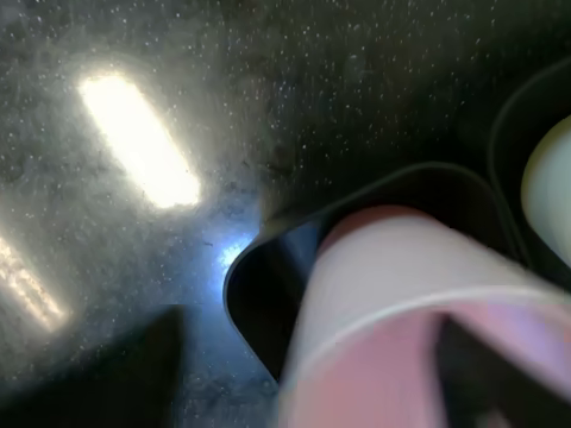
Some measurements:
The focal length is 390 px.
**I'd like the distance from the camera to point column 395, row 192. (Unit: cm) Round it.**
The depth is 15cm.

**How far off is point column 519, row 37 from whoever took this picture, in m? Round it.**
Somewhere near 0.14m.

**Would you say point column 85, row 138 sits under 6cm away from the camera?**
No.

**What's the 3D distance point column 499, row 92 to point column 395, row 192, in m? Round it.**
They're about 0.05m apart.

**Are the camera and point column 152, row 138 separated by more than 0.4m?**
No.

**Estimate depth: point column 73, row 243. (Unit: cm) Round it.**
16cm or so.

